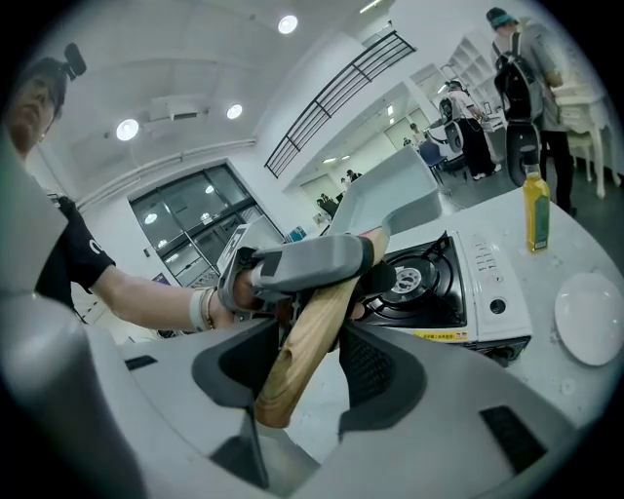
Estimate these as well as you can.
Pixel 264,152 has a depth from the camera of 17.1 ft.
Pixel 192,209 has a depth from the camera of 12.2 ft.
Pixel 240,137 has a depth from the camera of 15.3 ft.
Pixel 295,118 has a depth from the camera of 12.7 ft.
